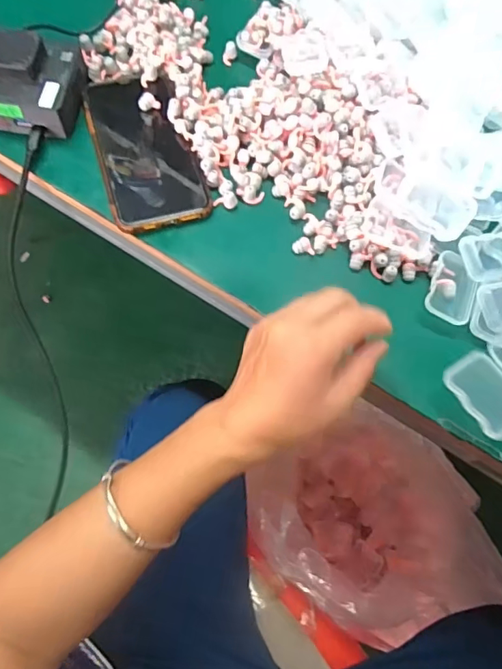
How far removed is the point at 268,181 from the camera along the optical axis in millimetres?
426

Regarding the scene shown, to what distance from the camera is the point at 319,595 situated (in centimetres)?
50.9

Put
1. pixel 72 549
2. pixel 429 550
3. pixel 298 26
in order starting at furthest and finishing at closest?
pixel 429 550
pixel 298 26
pixel 72 549

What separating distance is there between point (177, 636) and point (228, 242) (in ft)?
1.10

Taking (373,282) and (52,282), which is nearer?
(373,282)

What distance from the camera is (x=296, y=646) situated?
19.21 inches

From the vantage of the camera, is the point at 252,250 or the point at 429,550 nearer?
the point at 252,250

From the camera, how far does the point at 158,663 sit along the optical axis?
38.7cm

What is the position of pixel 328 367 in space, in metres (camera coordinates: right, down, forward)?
(0.046, 0.020, 0.296)

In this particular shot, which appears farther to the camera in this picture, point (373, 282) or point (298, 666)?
point (298, 666)

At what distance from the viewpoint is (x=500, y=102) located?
44.7 cm

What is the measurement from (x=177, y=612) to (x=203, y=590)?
1.28 inches

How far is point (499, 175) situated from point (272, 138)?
0.601 feet

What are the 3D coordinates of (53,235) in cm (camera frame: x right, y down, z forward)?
(-45.7, -22.7, 115.7)

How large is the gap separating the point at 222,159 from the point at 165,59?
0.374ft

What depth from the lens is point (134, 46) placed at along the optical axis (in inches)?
18.52

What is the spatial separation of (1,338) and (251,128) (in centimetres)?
91.6

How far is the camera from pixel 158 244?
0.40m

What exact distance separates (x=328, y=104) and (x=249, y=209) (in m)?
0.11

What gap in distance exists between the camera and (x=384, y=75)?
0.43 m

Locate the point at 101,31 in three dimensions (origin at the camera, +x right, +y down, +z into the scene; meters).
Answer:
(-0.139, -0.278, 0.476)

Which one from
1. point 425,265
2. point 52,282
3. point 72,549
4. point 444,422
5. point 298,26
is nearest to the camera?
point 72,549

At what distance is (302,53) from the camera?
456mm
